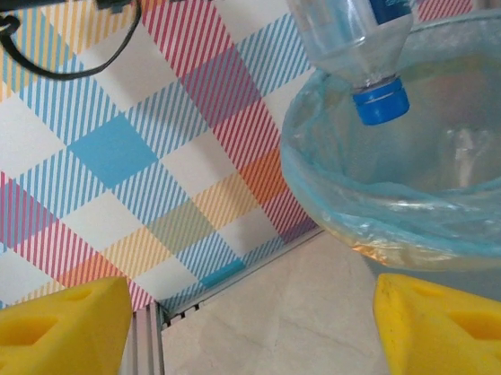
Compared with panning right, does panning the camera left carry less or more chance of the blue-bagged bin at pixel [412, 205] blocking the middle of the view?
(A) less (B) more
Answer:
A
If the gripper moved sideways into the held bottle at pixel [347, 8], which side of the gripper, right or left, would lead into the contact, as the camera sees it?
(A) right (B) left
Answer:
A
